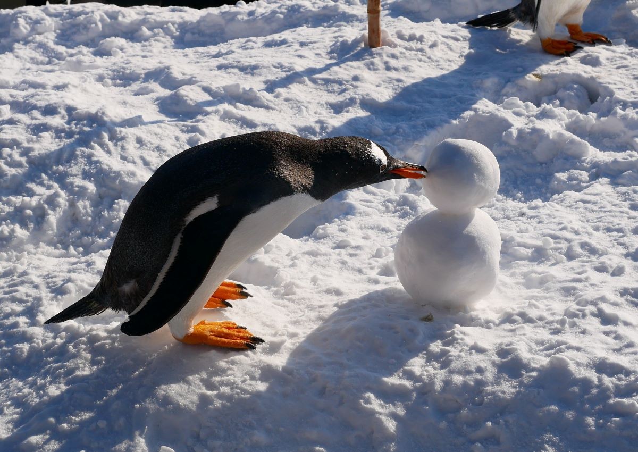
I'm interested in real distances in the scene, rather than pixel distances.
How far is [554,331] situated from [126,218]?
1664mm

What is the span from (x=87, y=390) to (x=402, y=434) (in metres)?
1.13

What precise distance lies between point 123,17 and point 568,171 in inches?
156

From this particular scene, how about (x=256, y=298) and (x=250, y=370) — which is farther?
(x=256, y=298)

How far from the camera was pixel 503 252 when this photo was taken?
3207 mm

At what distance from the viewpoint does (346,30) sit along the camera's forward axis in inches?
214

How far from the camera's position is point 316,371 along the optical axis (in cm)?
241

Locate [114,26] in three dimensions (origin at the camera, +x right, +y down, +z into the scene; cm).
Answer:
(-176, -172, 566)

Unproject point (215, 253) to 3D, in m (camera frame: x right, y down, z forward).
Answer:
(-0.36, 0.09, 2.24)

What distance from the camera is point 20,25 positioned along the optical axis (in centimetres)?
552

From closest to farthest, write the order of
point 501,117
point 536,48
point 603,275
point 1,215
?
point 603,275 < point 1,215 < point 501,117 < point 536,48

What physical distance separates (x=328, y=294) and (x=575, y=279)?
3.51 ft

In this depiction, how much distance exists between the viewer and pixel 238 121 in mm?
4164

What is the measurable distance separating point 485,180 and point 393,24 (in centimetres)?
328

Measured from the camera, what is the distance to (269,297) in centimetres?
303

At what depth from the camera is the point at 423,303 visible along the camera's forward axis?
2709 mm

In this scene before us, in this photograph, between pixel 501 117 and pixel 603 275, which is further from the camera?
pixel 501 117

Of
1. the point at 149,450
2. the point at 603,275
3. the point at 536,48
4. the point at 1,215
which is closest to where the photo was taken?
the point at 149,450

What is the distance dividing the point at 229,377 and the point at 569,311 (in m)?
1.33

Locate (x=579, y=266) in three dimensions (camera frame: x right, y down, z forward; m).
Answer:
(1.17, 0.18, 2.93)

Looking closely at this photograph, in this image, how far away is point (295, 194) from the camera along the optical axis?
7.85ft

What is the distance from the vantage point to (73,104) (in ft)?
13.7

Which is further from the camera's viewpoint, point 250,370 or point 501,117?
point 501,117
